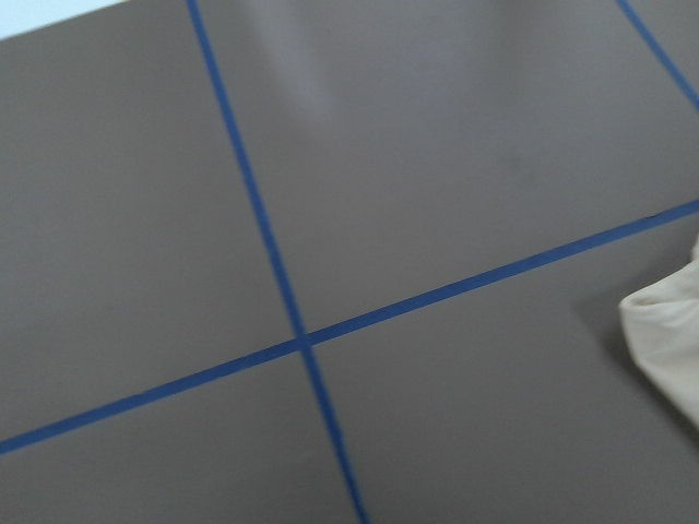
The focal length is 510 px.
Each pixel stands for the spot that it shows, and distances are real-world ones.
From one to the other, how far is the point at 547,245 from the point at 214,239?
27.6cm

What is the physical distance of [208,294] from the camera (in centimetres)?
41.8

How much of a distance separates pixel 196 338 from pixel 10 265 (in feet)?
0.607

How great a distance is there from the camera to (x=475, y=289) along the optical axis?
1.321 ft

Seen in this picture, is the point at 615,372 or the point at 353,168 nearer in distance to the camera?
the point at 615,372

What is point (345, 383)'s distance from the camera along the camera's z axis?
1.265 ft

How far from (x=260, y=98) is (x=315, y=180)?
4.08 inches

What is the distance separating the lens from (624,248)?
1.332 feet

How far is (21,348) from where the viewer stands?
1.359 ft

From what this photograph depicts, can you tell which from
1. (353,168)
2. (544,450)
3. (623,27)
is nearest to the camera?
(544,450)

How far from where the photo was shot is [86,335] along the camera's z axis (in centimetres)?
41.4

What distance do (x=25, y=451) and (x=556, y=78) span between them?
0.543m

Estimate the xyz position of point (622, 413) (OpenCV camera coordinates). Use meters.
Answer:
(0.195, 0.107, 0.364)

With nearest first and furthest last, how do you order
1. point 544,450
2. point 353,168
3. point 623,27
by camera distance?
point 544,450 < point 353,168 < point 623,27

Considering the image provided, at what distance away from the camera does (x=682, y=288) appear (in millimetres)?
385

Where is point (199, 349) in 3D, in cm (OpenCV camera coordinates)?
(-12.0, 6.7, 40.3)

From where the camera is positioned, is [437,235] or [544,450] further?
[437,235]

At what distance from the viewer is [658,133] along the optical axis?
43.8 centimetres

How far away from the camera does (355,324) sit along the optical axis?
400 millimetres

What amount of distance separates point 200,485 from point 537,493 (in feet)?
0.784

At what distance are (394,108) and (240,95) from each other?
146 mm

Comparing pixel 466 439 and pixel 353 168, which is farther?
pixel 353 168

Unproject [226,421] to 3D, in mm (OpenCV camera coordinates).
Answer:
(-93, 118, 382)
